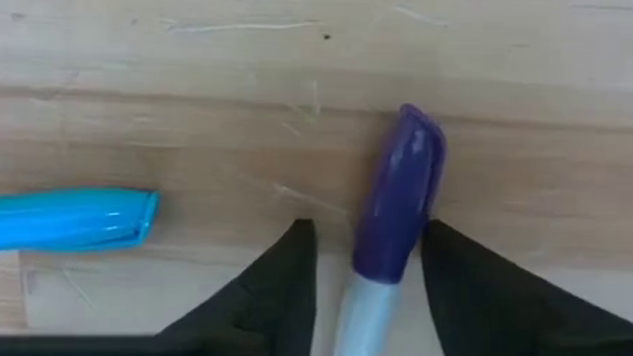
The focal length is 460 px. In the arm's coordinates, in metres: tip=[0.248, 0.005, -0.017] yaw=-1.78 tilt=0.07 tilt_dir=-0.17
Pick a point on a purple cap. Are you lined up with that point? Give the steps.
Purple cap: at (401, 190)
Where the gripper would land: (369, 235)
Offset right in the image ≈ 0.005 m
Offset up in the image ≈ 0.014 m
Image right, in the arm's axes = (cos(yaw), sin(yaw)) = (cos(-1.78), sin(-1.78)) = (-0.208, -0.978)
Image up, in the arm's axes = (-sin(yaw), cos(yaw)) = (0.978, -0.208)
Move = offset right * image right + offset up * image up = 0.005 * (-0.208, -0.978) + 0.014 * (0.978, -0.208) = (0.013, -0.008) m
Goal = tip + move = (0.248, 0.005) + (0.013, -0.008) = (0.261, -0.003) m
Distance to move = sqrt(0.013^2 + (-0.008)^2) = 0.015 m
Lined up (within 0.02 m)? 0.015 < 0.02, so yes
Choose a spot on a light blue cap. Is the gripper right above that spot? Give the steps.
Light blue cap: at (62, 219)
Where the gripper would land: (369, 235)
Offset right in the image ≈ -0.067 m
Offset up in the image ≈ 0.008 m
Image right, in the arm's axes = (cos(yaw), sin(yaw)) = (cos(-1.78), sin(-1.78)) = (-0.208, -0.978)
Image up, in the arm's axes = (-sin(yaw), cos(yaw)) = (0.978, -0.208)
Move = offset right * image right + offset up * image up = -0.067 * (-0.208, -0.978) + 0.008 * (0.978, -0.208) = (0.022, 0.064) m
Goal = tip + move = (0.248, 0.005) + (0.022, 0.064) = (0.270, 0.069) m
Distance to move = sqrt(0.022^2 + 0.064^2) = 0.068 m
Lined up (within 0.02 m)? 0.068 >= 0.02, so no
